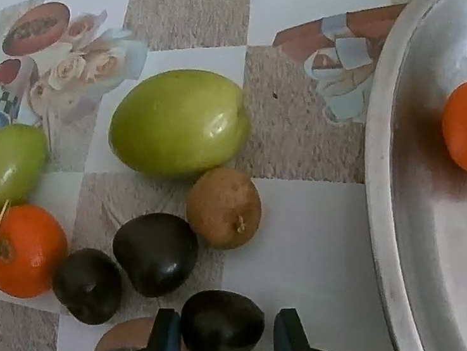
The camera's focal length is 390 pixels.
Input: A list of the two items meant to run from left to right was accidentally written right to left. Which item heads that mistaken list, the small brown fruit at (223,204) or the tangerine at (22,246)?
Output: the small brown fruit
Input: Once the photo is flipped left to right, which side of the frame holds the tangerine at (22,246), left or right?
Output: right
